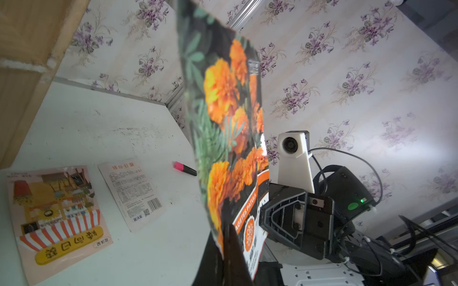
the bag z-depth:
7.9 cm
the white printed packet seen at (133, 193) width (real):
10.5 cm
the orange-striped packet seen at (57, 210)/the pink marker farther from lens:
The pink marker
physical length of the white printed packet seen at (133, 193):
17.4 cm
